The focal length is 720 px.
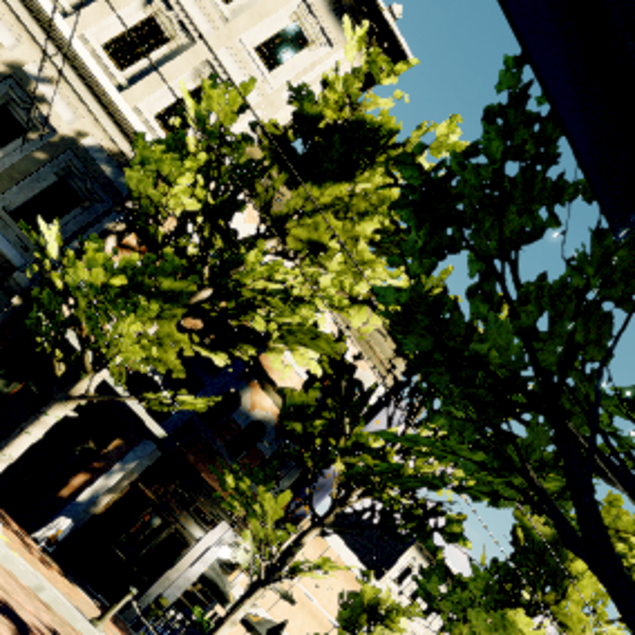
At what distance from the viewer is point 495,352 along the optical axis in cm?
256

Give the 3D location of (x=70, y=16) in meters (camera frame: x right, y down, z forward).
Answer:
(-4.84, -5.82, 16.53)

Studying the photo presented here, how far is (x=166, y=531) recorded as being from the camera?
16.9 metres

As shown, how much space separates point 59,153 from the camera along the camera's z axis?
16181 mm

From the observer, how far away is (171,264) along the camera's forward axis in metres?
12.2

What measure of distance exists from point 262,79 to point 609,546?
1743 centimetres

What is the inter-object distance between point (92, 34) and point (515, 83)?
51.7 ft

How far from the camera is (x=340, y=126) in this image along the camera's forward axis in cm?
1299

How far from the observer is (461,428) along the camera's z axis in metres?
3.62

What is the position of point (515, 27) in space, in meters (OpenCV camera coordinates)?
(0.49, -0.68, 1.84)

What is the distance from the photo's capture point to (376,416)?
63.1 feet

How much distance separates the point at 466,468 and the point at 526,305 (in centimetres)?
122

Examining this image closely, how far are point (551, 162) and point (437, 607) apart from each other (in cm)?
1479

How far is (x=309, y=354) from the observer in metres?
14.5

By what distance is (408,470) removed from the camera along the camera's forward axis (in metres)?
13.7

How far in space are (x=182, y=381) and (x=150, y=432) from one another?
2032 mm

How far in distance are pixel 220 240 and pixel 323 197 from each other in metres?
2.84

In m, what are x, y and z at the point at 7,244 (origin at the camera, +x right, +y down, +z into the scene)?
(-6.02, -1.24, 15.49)
